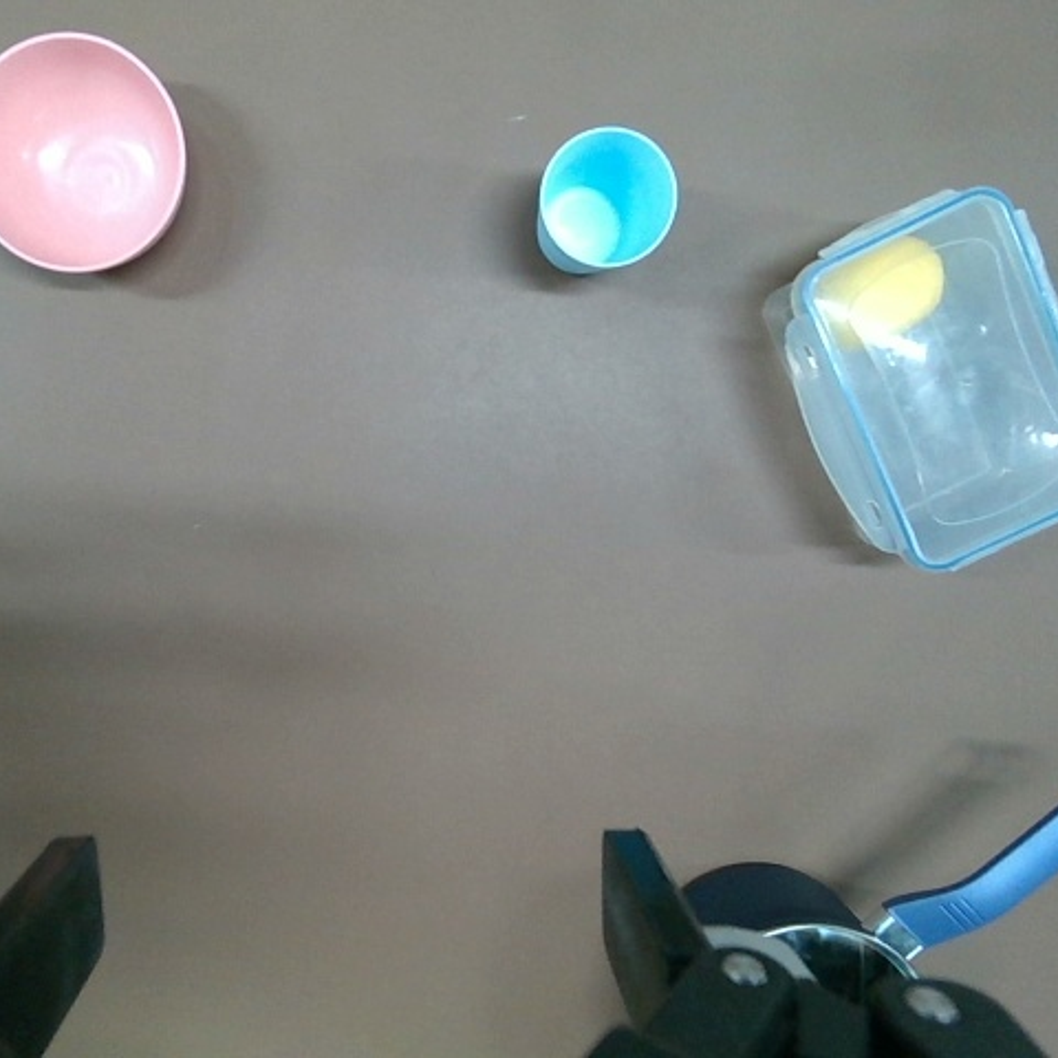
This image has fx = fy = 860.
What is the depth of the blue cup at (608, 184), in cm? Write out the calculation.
Actual size ≈ 8.6 cm
Edge pixels: (608, 128), (608, 267)
Size in the image = 267 - 128 = 139 px
Depth = focal length * actual size / size in the image = 860 * 8.6 / 139 = 53.2 cm
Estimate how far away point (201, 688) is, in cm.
59.0
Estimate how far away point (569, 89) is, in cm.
54.0
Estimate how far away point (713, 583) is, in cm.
58.1
